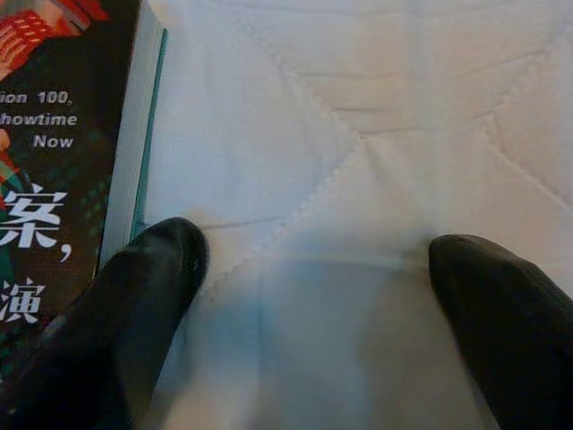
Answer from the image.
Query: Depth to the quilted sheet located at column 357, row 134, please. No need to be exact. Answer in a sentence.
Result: I'd estimate 108 millimetres.
